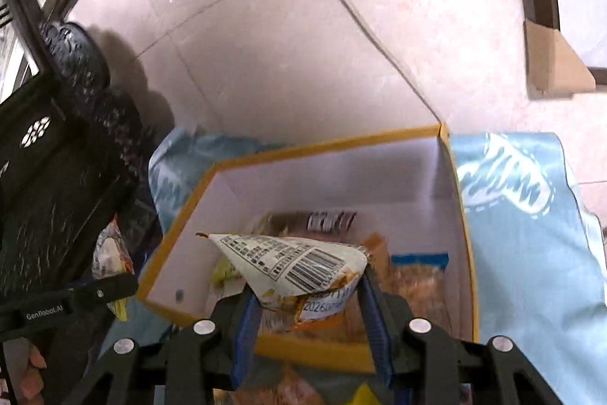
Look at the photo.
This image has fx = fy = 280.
Which fits the blank to make this false, farther from or closer to: 'the barcode is ___ the camera than the brown packet at x=292, y=400'? -> Farther from
Assuming the barcode and the brown packet at x=292, y=400 were identical in real size, which would cover more pixels, the barcode or the brown packet at x=292, y=400? -> The barcode
Were the photo printed and hung upside down on a wall, which of the barcode or the brown packet at x=292, y=400 would be seen nearer the ceiling? -> The brown packet
